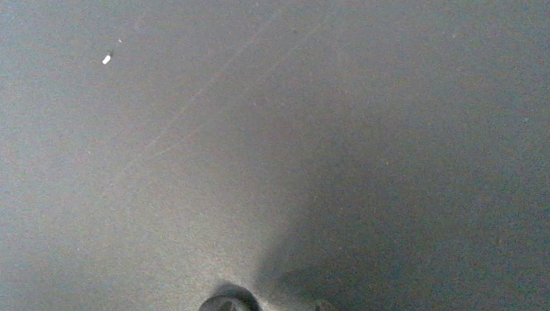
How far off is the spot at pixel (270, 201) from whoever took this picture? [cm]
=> 12.8 centimeters.
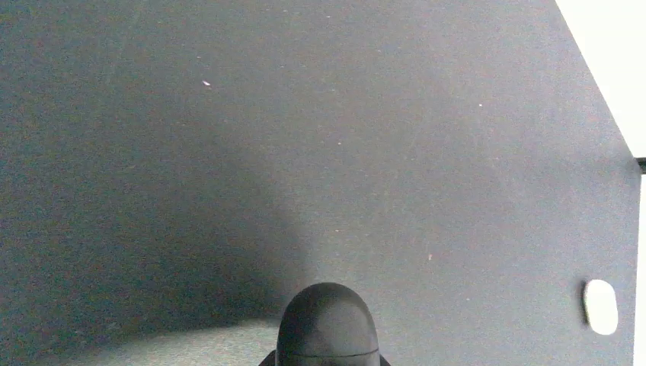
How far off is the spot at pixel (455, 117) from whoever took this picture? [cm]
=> 20.7 centimeters.
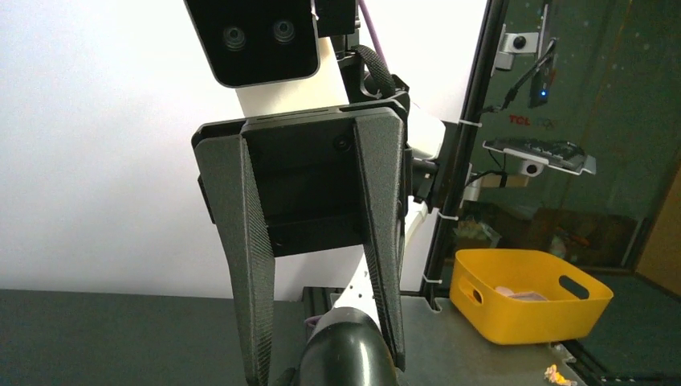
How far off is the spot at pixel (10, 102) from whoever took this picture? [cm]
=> 58.7 centimeters.
